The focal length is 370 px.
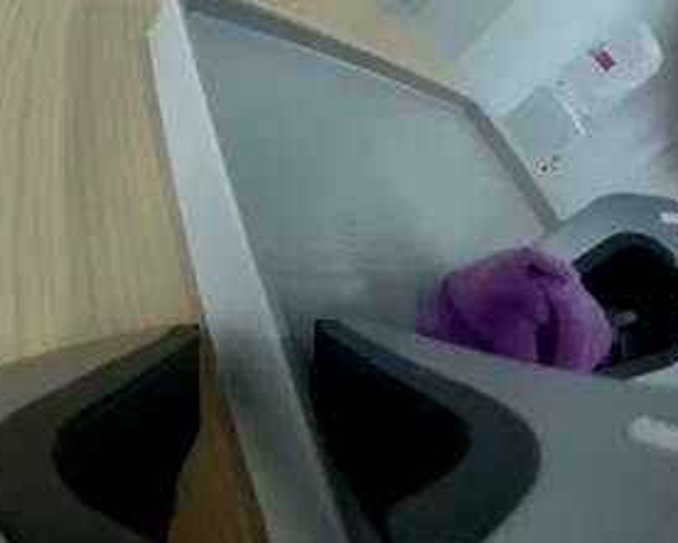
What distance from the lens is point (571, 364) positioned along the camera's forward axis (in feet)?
0.396

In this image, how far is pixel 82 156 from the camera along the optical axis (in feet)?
0.341

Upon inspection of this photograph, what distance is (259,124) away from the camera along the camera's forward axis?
0.150 meters

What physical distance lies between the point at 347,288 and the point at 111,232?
3.41 inches

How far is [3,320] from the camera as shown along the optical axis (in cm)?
7.5

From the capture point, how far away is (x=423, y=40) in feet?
1.917

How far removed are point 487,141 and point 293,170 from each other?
277mm

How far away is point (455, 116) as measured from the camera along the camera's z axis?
0.316 metres

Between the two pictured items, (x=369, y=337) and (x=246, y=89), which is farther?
(x=246, y=89)

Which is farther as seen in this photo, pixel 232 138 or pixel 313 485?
pixel 232 138

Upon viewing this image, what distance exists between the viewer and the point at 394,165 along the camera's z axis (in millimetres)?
193

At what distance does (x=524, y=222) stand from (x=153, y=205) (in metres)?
0.285

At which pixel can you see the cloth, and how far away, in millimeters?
[524, 303], 118 millimeters

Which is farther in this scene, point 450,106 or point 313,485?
point 450,106

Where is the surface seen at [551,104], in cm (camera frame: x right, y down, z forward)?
(99.8, -68.5, 151.1)

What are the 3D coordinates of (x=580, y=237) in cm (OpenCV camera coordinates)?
(11.0, -1.0, 16.2)

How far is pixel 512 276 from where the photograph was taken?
120mm

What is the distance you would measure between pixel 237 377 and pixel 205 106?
0.299 feet
